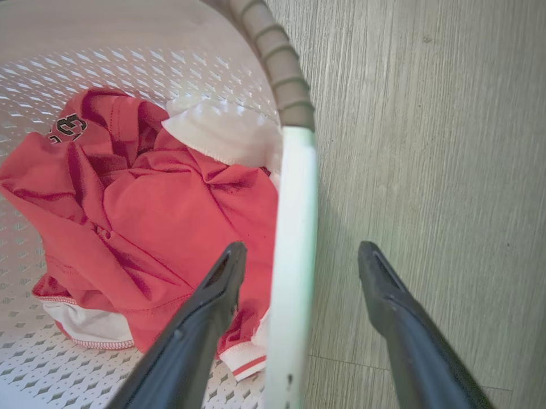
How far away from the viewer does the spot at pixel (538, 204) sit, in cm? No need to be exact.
18 cm

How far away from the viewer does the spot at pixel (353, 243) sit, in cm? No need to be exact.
23 cm

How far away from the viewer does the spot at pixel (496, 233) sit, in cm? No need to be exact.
19 cm

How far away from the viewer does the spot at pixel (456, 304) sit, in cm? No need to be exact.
20 cm

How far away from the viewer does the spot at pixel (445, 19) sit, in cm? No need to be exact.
20 cm

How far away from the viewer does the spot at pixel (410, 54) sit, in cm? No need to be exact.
21 cm

